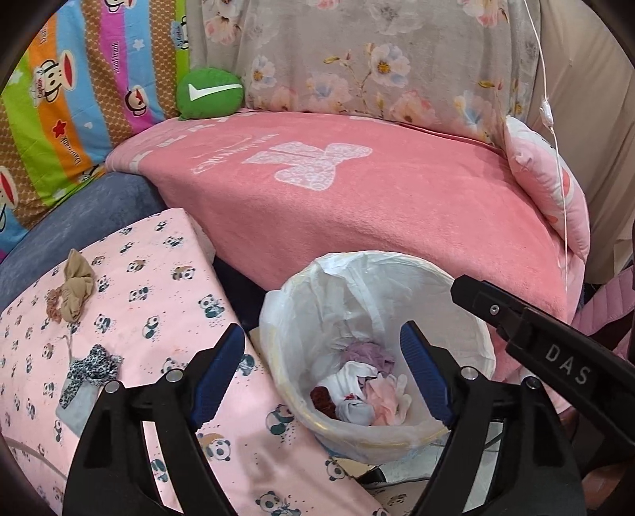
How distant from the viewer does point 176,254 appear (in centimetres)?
31.8

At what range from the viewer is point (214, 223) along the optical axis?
48.8cm

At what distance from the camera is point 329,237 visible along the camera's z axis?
364 mm

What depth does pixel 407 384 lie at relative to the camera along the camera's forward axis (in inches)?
13.78

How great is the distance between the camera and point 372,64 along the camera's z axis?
646 millimetres

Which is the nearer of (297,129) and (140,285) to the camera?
(140,285)

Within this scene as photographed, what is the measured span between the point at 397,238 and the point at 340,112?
78.3 cm

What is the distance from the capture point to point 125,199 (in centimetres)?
52.7

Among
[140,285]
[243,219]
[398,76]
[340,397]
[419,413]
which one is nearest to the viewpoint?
[140,285]

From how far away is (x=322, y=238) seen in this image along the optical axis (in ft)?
1.216

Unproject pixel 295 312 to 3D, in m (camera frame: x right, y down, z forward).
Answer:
(-0.030, 0.058, 0.266)

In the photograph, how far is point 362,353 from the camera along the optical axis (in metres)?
0.411

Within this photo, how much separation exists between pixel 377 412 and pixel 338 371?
101 mm

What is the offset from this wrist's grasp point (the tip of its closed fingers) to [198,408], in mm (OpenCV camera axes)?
(-41, 15, -68)

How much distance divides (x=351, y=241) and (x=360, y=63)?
75.2 centimetres

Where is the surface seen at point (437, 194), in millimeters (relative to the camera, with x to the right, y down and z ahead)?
(205, -118, 394)

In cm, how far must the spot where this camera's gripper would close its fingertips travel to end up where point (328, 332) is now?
26.3

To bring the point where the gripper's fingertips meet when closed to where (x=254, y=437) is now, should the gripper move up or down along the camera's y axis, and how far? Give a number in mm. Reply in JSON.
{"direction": "down", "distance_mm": 114}

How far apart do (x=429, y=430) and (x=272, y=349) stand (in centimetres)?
16.0

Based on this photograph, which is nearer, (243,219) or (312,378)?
(312,378)

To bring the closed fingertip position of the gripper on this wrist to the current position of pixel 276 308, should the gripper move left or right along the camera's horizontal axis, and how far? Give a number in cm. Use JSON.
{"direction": "left", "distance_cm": 4.7}

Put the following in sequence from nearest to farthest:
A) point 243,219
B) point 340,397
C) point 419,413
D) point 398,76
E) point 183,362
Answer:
point 183,362, point 419,413, point 340,397, point 243,219, point 398,76

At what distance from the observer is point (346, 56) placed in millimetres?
659

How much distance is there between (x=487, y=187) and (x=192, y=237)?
1.934ft

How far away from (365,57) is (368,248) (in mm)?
762

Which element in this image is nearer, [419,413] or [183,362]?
[183,362]

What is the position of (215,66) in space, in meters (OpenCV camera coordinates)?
(-0.538, -0.972, 0.844)
